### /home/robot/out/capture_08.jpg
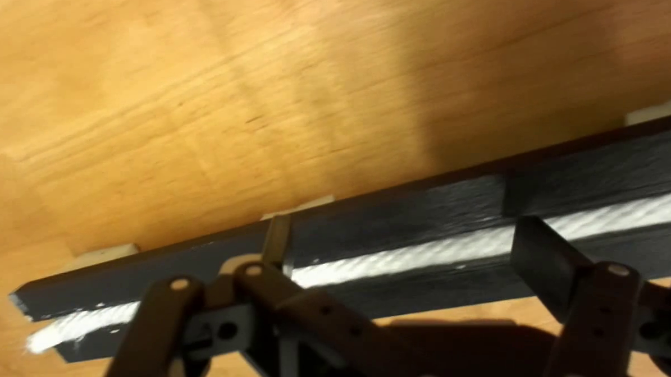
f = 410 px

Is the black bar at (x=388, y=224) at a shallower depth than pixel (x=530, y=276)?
No
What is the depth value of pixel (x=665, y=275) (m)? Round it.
0.18 meters from the camera.
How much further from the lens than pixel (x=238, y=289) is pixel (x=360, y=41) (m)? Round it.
It's 0.11 meters deeper.
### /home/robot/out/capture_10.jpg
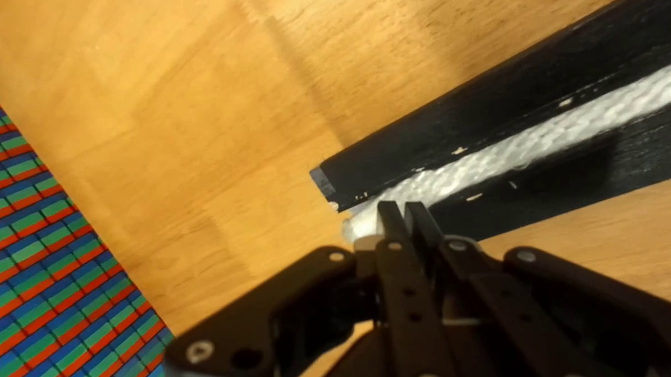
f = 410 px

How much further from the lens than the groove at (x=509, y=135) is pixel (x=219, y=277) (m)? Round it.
It's 0.19 meters farther away.
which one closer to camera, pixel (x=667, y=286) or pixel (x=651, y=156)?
Pixel (x=651, y=156) is nearer.
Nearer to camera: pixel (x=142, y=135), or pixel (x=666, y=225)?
Going with pixel (x=666, y=225).
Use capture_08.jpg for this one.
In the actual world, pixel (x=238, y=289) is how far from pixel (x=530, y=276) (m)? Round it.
Roughly 0.10 meters.
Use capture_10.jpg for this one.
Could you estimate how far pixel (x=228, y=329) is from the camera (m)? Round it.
Close to 0.09 meters.
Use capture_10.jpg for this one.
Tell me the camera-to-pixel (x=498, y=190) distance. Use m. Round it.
Its depth is about 0.18 meters.
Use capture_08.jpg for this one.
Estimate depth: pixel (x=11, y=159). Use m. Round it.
0.30 meters, roughly.
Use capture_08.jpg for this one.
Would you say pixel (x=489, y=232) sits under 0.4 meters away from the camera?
Yes
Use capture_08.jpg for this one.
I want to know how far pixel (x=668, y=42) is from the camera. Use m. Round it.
0.19 meters.
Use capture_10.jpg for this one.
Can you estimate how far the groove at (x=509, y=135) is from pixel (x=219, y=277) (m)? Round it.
0.28 meters or so.
